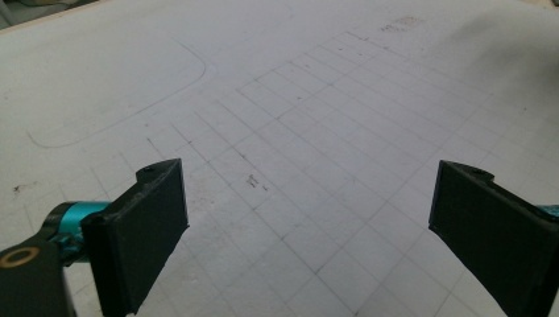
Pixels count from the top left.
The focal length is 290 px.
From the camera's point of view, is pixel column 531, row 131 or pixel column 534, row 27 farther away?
Pixel column 534, row 27.
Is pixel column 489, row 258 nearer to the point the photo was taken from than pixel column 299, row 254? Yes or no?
Yes.
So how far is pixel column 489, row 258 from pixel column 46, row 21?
456mm.
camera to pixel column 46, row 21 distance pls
332mm.
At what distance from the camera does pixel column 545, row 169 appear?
175mm.
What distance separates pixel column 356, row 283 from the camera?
133mm.
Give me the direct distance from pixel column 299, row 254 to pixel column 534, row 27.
350mm.
